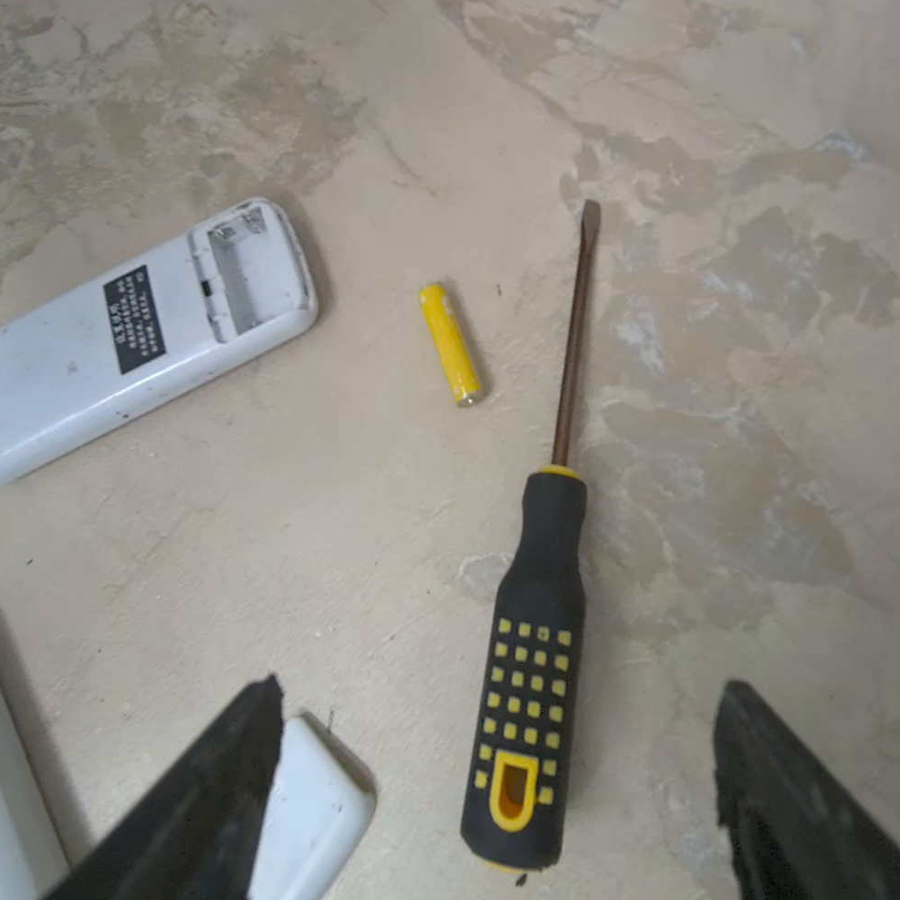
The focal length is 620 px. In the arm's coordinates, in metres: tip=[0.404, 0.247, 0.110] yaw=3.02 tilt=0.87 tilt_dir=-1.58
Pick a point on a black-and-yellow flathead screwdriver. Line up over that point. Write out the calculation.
Black-and-yellow flathead screwdriver: pixel (530, 651)
Spot straight below the gripper: (526, 699)
Offset right in the image ≈ 0.002 m
Offset up in the image ≈ 0.010 m
Image right, in the arm's axes = (cos(yaw), sin(yaw)) = (cos(3.02), sin(3.02)) = (-0.993, 0.121)
Image up, in the arm's axes = (-sin(yaw), cos(yaw)) = (-0.121, -0.993)
Move = offset right · image right + offset up · image up = 0.002 · (-0.993, 0.121) + 0.010 · (-0.121, -0.993) = (-0.003, -0.010) m
Goal = tip + move = (0.404, 0.247) + (-0.003, -0.010) = (0.401, 0.237) m
Length of the move = √((-0.003)² + (-0.010)²) = 0.010 m
Lined up before moving (within 0.02 m)? 0.010 < 0.02, so yes
